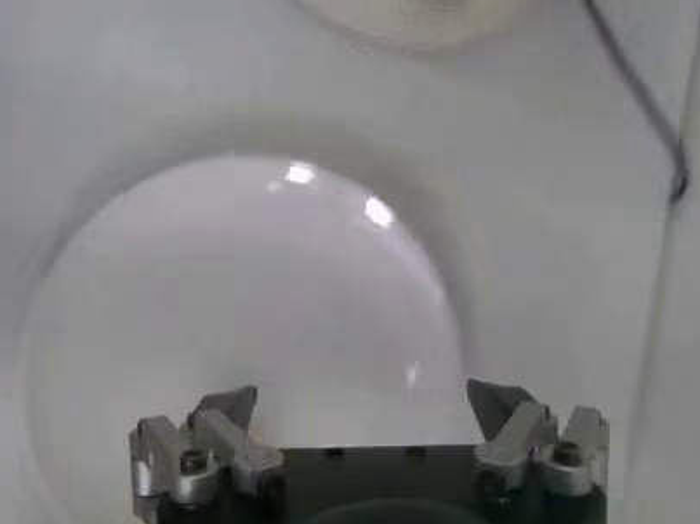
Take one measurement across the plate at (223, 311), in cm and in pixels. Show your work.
Real size: about 30.4 cm
Edge pixels: (33, 424), (428, 262)
Size in the image = sqrt((428 - 33)^2 + (424 - 262)^2) = 427 px
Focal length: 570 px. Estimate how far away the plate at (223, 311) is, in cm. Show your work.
Distance = focal length * real size / size in the image = 570 * 30.4 / 427 = 40.6 cm
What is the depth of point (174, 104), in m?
0.435
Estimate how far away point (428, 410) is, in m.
0.449
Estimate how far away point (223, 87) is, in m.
0.444
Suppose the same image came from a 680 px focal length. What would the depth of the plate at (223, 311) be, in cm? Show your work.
Distance = focal length * real size / size in the image = 680 * 30.4 / 427 = 48.4 cm
